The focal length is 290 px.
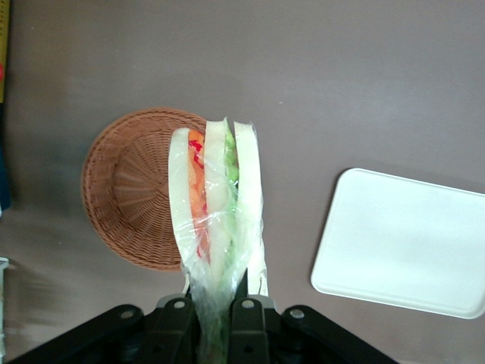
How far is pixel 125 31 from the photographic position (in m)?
0.51

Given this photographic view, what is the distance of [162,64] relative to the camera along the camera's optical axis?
0.52 m

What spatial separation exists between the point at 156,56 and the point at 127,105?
0.341 ft

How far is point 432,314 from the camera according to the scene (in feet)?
2.04

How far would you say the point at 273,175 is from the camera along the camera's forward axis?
561mm

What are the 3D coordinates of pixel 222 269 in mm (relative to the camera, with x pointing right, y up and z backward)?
(-10, -38, -135)

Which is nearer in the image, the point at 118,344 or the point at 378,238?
the point at 118,344

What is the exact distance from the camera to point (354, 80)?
0.52m

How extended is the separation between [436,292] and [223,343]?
2.165 feet

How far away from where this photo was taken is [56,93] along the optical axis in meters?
0.53

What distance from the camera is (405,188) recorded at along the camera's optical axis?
56.3 centimetres

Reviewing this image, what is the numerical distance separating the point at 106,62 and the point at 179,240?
499mm

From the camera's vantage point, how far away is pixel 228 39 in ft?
1.67

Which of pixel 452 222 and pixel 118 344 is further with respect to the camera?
pixel 452 222

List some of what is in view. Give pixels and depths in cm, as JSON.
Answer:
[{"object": "sandwich", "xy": [216, 209], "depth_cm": 14.8}]

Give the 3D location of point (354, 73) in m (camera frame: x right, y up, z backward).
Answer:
(0.195, 0.200, -0.521)

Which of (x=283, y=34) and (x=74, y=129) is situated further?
(x=74, y=129)

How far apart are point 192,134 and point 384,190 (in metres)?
0.50
